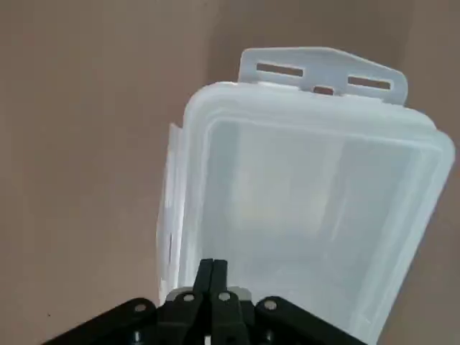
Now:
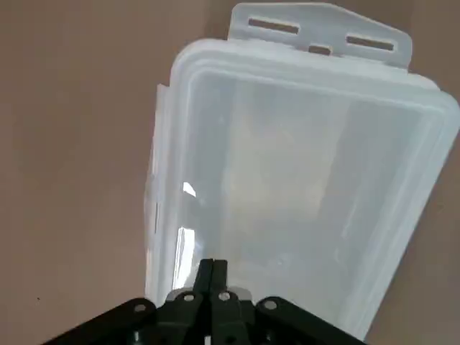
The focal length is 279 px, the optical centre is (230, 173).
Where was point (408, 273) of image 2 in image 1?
[409, 282]
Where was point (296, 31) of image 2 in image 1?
[301, 74]
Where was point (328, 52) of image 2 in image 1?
[331, 92]
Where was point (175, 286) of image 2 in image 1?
hidden
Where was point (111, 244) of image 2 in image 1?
[121, 261]
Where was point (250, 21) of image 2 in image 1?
[258, 65]
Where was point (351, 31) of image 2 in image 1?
[351, 73]
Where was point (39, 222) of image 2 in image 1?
[50, 243]
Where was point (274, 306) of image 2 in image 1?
on the gripper
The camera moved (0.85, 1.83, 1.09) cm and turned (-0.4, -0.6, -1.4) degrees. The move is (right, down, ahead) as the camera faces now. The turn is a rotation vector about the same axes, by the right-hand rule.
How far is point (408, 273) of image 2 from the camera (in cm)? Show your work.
Match in image 1: (409, 282)
Lens distortion: small
Without the rotation = (409, 282) rotated by (0.4, 0.6, 1.4) degrees = (410, 285)
Parallax in y = 285 - 273 = 12 px
Pixels from centre = 285 - 173 = 112 px
Depth = (focal length · move down - pixels from centre · move ahead) / parallax = (279 · 1.83 - 112 · 1.09) / 12 = (510.57 - 122.08) / 12 = 388.49 / 12 = 32.4 cm
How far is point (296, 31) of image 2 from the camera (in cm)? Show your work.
Match in image 1: (301, 74)
Lens distortion: small
Without the rotation = (301, 74) rotated by (0.4, 0.6, 1.4) degrees = (307, 73)
Parallax in y = 73 - 31 = 42 px
Pixels from centre = 73 - 173 = -100 px
Depth = (focal length · move down - pixels from centre · move ahead) / parallax = (279 · 1.83 - (-100) · 1.09) / 42 = (510.57 - (-109)) / 42 = 619.57 / 42 = 14.8 cm
